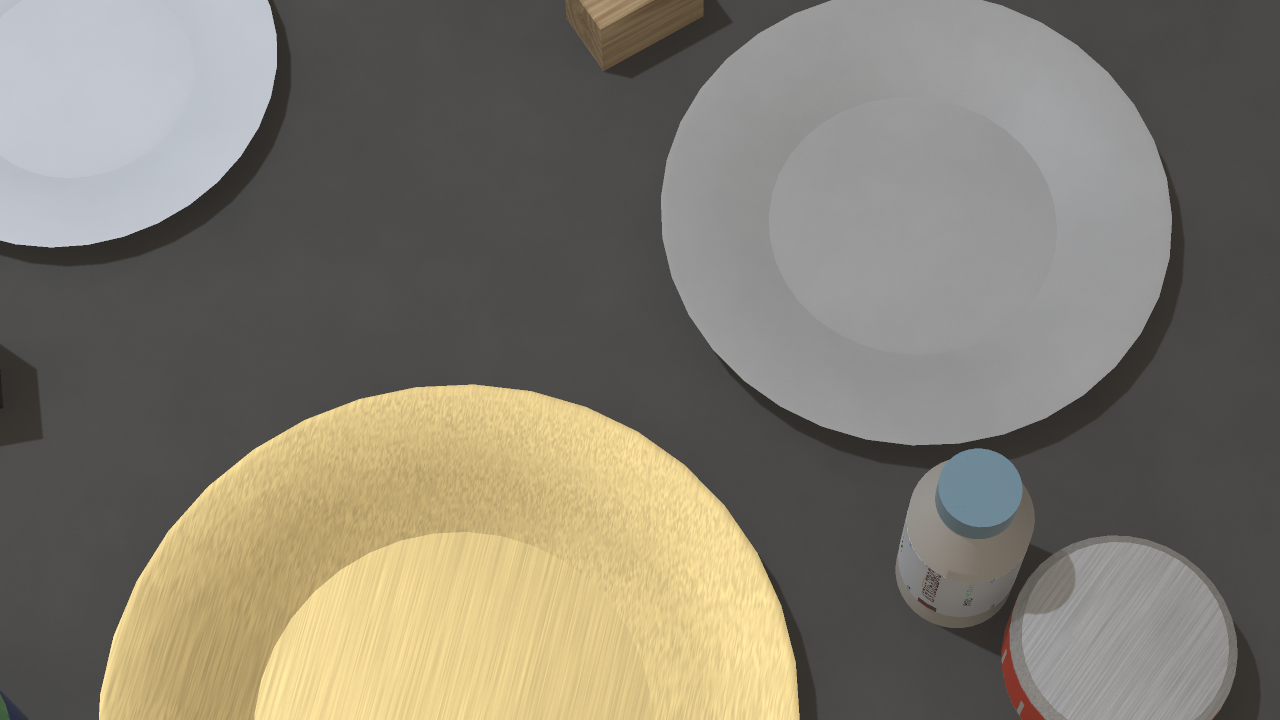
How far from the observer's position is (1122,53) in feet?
3.376

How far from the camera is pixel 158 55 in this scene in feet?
3.396

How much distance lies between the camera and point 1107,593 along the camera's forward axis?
0.896m

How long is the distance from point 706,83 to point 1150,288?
20.4 centimetres

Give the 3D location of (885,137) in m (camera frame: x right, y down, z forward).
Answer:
(0.104, -0.095, 1.011)

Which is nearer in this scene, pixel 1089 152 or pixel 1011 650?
pixel 1011 650

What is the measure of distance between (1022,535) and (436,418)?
23.9cm

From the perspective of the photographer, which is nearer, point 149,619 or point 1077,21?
point 149,619

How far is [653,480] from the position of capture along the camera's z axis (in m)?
0.936

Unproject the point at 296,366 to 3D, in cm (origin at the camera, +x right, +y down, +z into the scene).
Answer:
(-14.1, 0.3, 98.0)

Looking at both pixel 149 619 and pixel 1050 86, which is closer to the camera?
pixel 149 619

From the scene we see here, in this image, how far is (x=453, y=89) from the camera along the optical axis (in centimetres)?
103.0

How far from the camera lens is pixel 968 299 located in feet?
3.215

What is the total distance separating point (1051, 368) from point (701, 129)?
0.582 ft

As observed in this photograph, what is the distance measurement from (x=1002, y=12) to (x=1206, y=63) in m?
0.092

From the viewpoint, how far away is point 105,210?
99.7 cm

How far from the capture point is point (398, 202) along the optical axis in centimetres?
100.9
